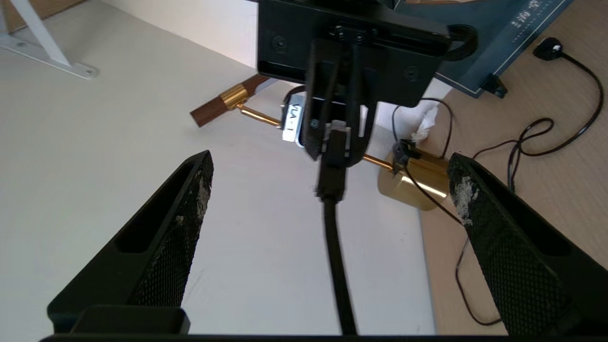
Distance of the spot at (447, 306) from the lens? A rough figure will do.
Approximately 495 millimetres.

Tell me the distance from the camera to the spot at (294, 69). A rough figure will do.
187 millimetres.

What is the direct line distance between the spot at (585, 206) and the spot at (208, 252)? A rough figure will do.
Roughly 470 millimetres in a straight line.

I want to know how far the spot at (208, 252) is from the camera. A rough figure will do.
It's roughly 437 millimetres from the lens.

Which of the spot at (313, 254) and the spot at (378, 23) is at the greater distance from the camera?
The farther one is the spot at (313, 254).

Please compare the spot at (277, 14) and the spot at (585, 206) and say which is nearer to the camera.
The spot at (277, 14) is in front.

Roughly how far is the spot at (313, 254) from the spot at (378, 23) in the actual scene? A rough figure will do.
They're about 396 millimetres apart.

